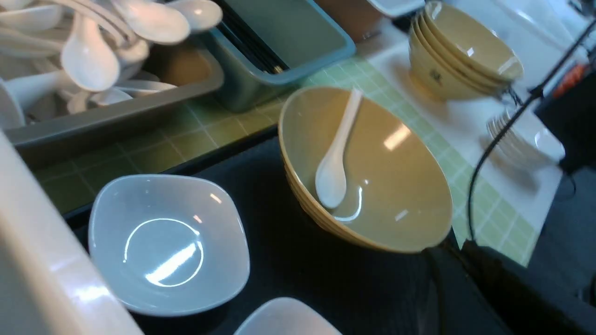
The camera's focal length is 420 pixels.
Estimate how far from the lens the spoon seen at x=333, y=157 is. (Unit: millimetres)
529 millimeters
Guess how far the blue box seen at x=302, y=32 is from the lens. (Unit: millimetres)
636 millimeters
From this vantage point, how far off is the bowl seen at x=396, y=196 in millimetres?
520 millimeters
